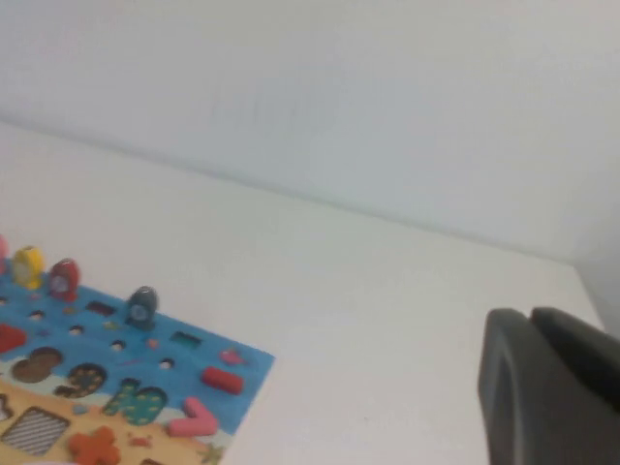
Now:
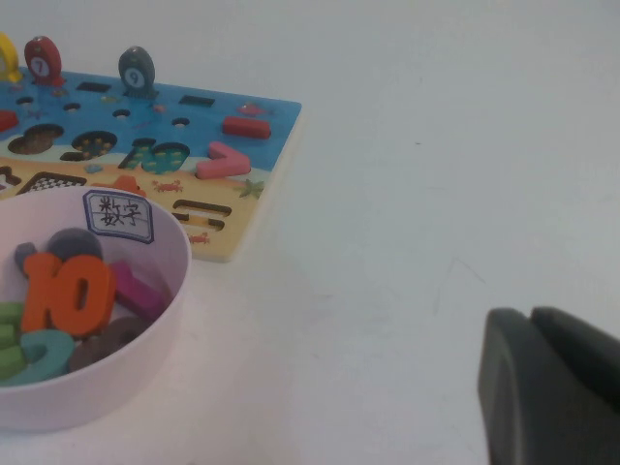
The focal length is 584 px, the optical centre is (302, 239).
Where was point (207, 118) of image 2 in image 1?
[191, 362]
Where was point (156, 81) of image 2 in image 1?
[156, 312]
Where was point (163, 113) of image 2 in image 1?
[154, 350]
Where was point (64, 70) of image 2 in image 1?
[79, 284]
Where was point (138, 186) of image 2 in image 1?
[113, 439]
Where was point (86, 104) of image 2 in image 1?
[90, 327]
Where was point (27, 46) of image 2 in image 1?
[55, 267]
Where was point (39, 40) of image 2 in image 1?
[66, 263]
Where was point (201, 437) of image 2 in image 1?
out of view
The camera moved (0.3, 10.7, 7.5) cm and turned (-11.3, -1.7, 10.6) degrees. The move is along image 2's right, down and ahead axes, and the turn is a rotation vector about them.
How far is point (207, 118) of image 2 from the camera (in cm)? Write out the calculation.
Match in image 1: (191, 362)
Lens distortion: small
Corrected for the turn = (191, 362) rotated by (11.3, 1.7, -10.6) degrees = (225, 261)
Disparity in y = 261 − 118 = 143 px
Pixels from centre = 261 − 239 = 22 px
Depth = (focal length × move down − pixels from centre × move ahead) ÷ disparity = (584 × 10.7 − 22 × 7.5) ÷ 143 = (6248.8 − 165) ÷ 143 = 6083.8 ÷ 143 = 42.5 cm
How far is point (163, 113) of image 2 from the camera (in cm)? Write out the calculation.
Match in image 1: (154, 350)
Lens distortion: small
Corrected for the turn = (154, 350) rotated by (11.3, 1.7, -10.6) degrees = (187, 257)
Disparity in y = 257 − 113 = 144 px
Pixels from centre = 257 − 239 = 18 px
Depth = (focal length × move down − pixels from centre × move ahead) ÷ disparity = (584 × 10.7 − 18 × 7.5) ÷ 144 = (6248.8 − 135) ÷ 144 = 6113.8 ÷ 144 = 42.5 cm
